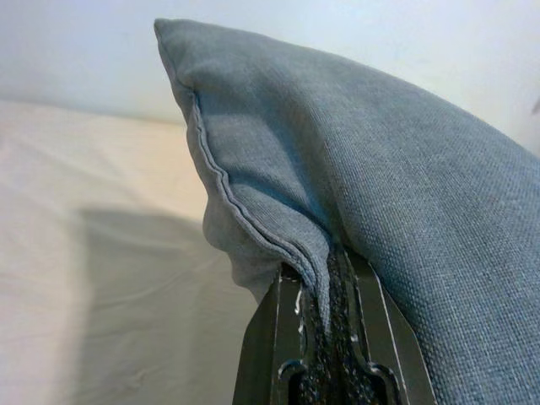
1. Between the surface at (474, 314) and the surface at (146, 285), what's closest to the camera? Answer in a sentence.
Of the surface at (474, 314) and the surface at (146, 285), the camera is closer to the surface at (474, 314).
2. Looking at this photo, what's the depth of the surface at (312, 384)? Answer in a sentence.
The distance between the camera and the surface at (312, 384) comes out to 65 mm.
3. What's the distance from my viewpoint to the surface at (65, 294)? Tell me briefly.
The camera depth at the surface at (65, 294) is 356 mm.
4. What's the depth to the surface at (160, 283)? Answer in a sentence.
From where the picture was taken, the surface at (160, 283) is about 403 mm away.
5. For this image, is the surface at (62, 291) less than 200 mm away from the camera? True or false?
False.
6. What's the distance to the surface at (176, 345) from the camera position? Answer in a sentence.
In camera coordinates, the surface at (176, 345) has a depth of 345 mm.
